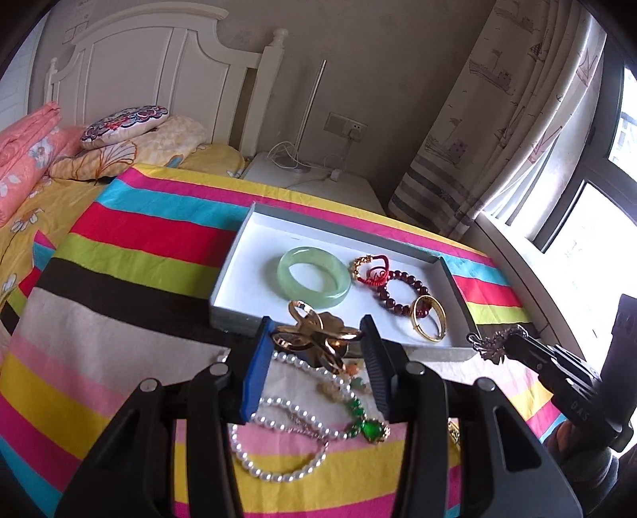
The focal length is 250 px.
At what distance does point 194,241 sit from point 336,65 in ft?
3.085

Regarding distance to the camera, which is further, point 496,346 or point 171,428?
point 496,346

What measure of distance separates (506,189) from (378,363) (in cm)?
74.2

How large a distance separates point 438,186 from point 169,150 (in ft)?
3.030

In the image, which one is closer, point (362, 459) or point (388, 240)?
point (362, 459)

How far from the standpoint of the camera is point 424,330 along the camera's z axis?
0.855ft

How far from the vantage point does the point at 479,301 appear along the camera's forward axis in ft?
1.164

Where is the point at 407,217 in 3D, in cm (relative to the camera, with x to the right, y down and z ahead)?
(32.7, -16.1, 83.6)

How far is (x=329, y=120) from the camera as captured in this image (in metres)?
0.917

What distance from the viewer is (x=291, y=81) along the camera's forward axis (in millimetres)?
797

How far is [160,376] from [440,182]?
899 millimetres

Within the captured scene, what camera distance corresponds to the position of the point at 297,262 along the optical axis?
0.273 meters

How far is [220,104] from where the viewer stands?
803mm

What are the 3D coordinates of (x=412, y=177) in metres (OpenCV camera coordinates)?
(0.345, -0.306, 0.806)

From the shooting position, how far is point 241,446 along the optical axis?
126 millimetres

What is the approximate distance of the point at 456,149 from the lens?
2.232ft

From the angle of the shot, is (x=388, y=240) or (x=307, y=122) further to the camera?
(x=307, y=122)
